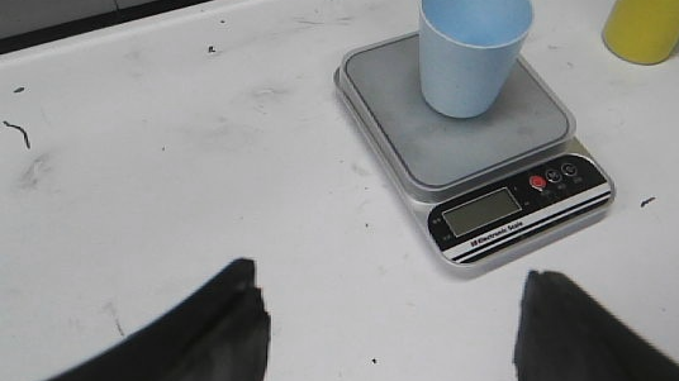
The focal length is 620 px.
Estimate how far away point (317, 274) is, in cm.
41.5
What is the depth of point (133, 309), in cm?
39.1
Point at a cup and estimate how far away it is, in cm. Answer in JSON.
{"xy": [474, 10], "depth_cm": 44.2}
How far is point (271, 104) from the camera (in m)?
0.500
